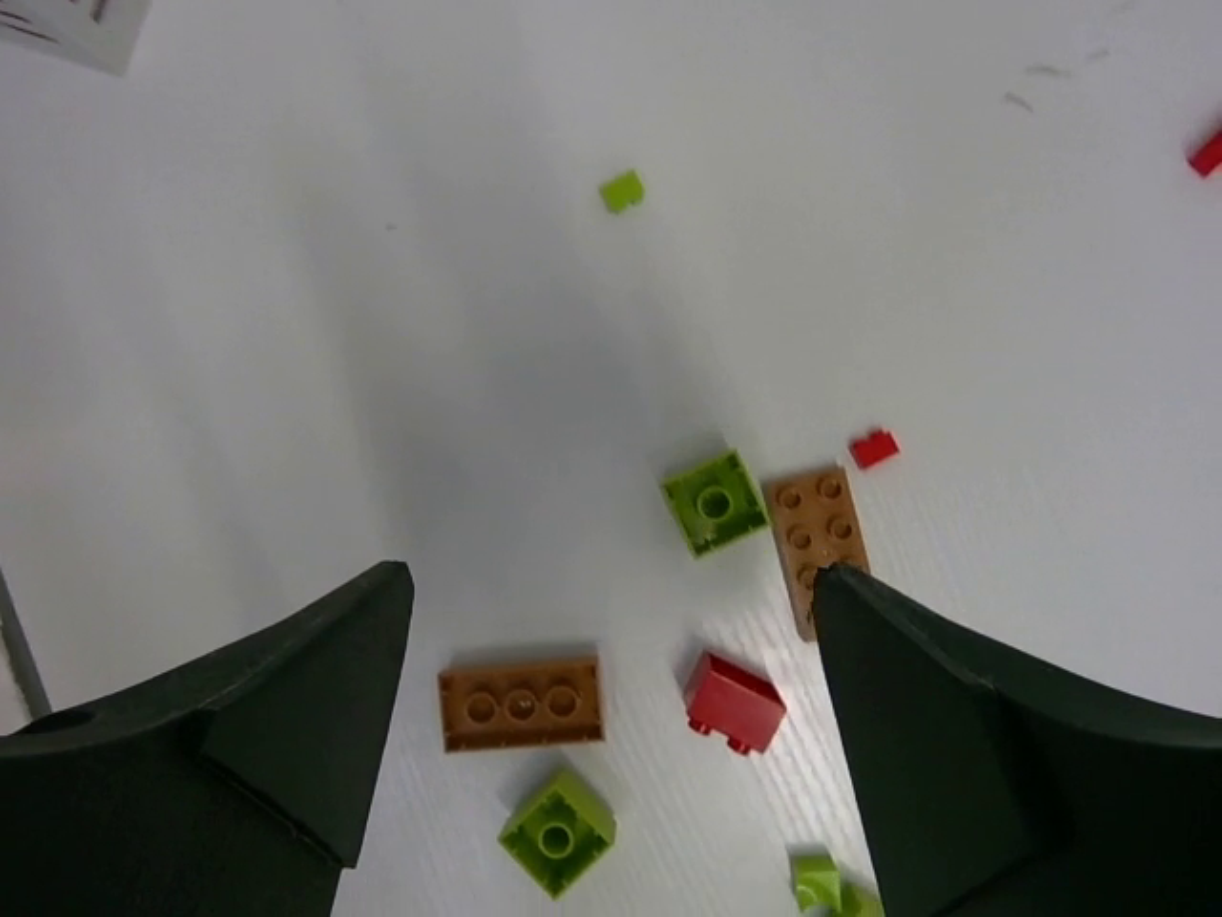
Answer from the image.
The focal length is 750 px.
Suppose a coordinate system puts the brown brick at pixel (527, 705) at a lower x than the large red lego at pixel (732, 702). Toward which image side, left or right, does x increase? Right.
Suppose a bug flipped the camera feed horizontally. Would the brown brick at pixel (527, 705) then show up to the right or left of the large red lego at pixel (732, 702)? Right.
